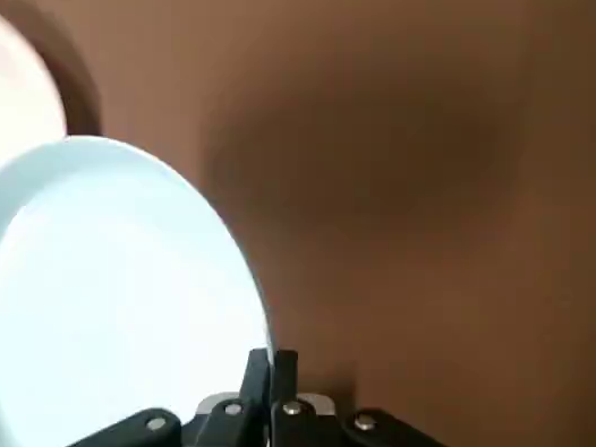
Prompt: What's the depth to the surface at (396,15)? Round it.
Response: Its depth is about 0.32 meters.

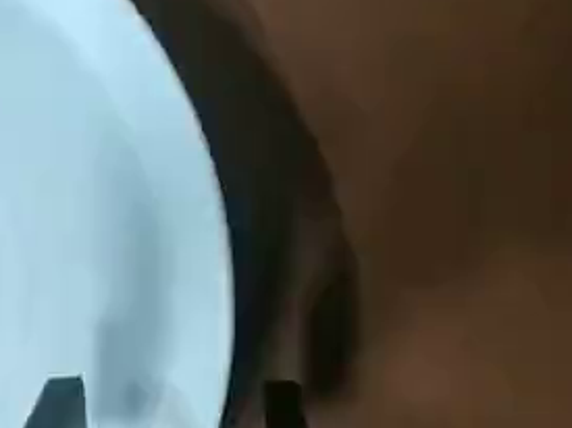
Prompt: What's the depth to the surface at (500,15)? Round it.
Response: Its depth is about 0.17 meters.

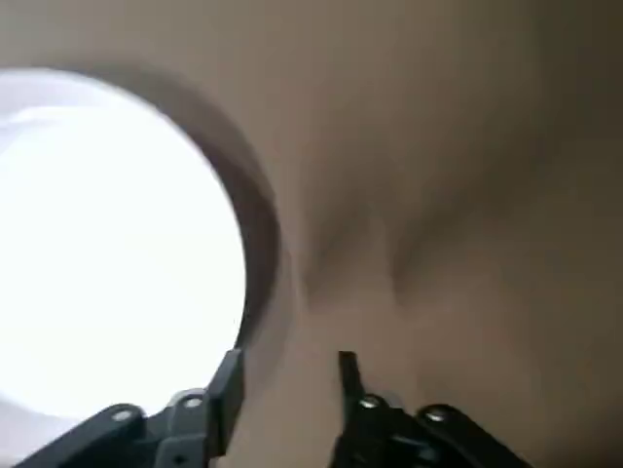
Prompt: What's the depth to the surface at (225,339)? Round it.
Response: Its depth is about 0.19 meters.

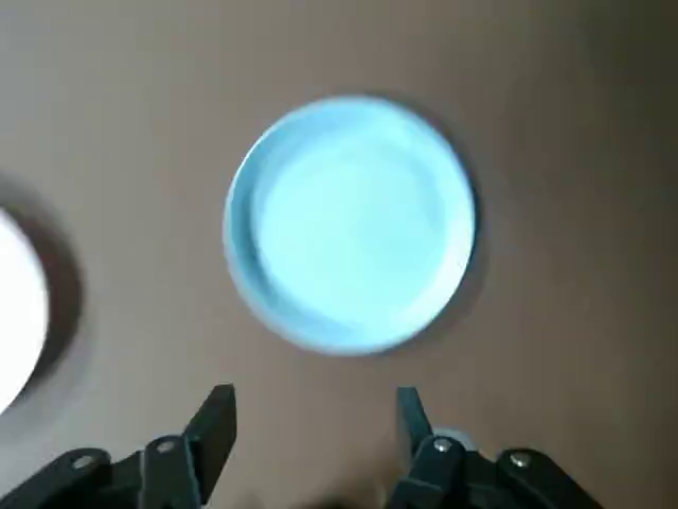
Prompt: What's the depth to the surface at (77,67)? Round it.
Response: Its depth is about 0.29 meters.

